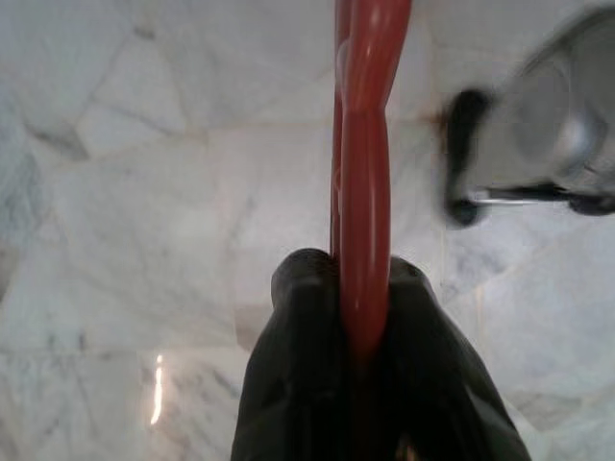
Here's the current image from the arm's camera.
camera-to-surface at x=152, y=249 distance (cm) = 73.1
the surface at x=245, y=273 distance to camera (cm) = 71.9
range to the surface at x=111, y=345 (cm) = 83.2
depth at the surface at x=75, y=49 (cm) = 63.0
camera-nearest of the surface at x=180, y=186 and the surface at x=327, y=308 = surface at x=327, y=308
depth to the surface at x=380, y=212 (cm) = 6.3
